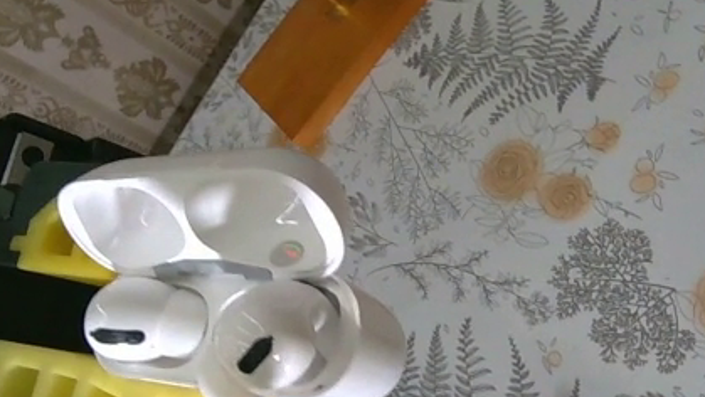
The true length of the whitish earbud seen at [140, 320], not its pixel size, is 2.2 centimetres.
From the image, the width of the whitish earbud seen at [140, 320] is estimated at 1.4 centimetres.
